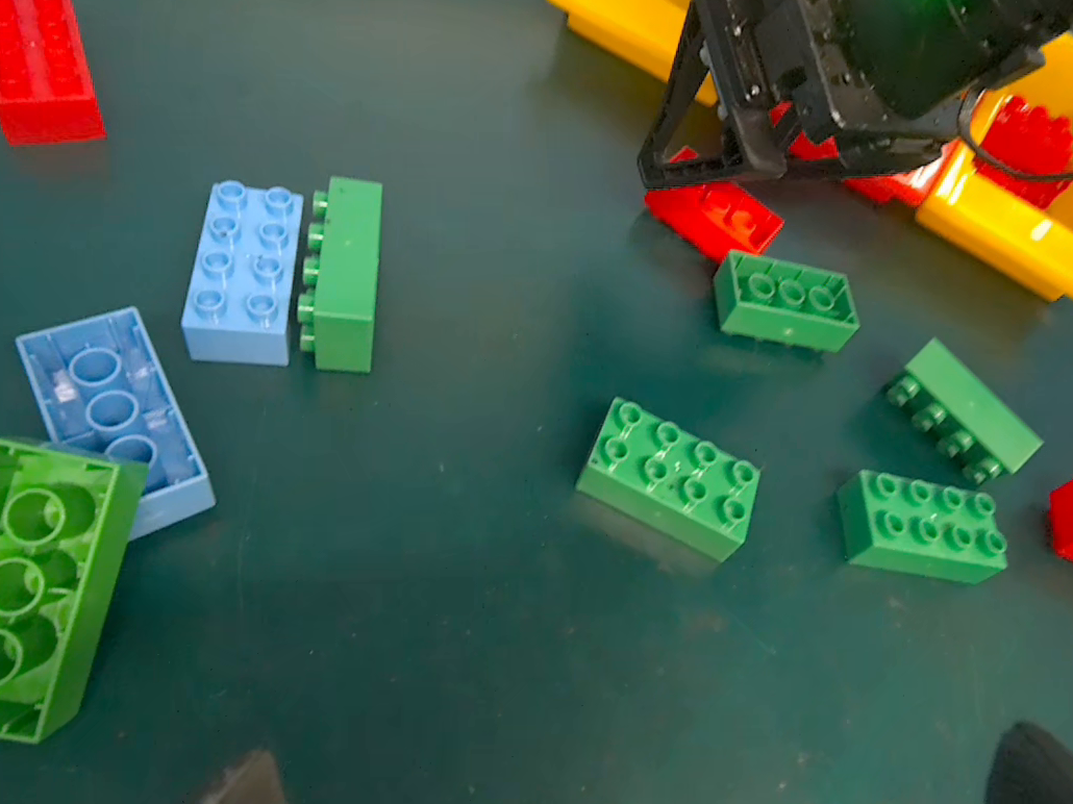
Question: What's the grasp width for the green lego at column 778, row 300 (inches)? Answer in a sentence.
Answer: A gripper closing on the green lego at column 778, row 300 needs an opening of about 1.6in.

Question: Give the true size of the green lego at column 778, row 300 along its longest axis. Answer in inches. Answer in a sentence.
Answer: In real life, the green lego at column 778, row 300 is about 2.8in long.

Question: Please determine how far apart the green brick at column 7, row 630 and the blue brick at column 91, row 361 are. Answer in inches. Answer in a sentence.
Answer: The distance separating the green brick at column 7, row 630 and the blue brick at column 91, row 361 is roughly 3.0in.

